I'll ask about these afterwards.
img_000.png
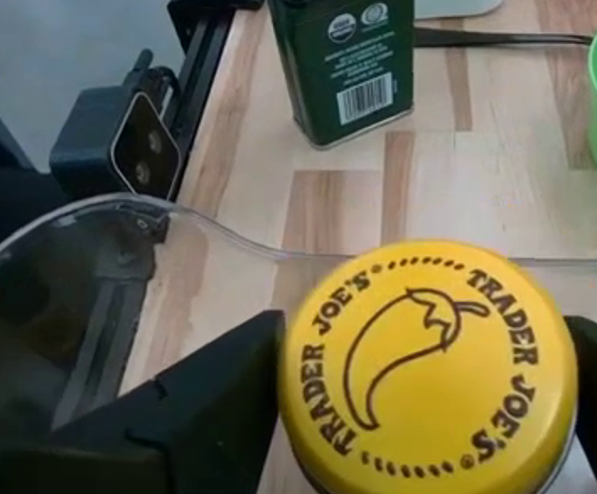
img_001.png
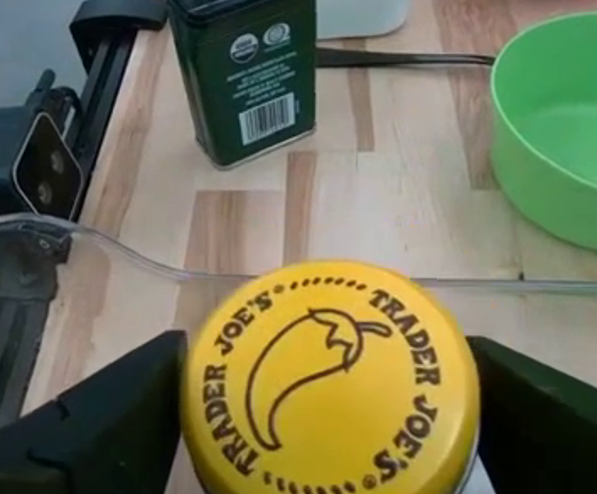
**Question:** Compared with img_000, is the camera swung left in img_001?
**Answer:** no

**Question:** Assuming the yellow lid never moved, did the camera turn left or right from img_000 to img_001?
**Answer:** right

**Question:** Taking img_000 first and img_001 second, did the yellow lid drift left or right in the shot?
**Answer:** left

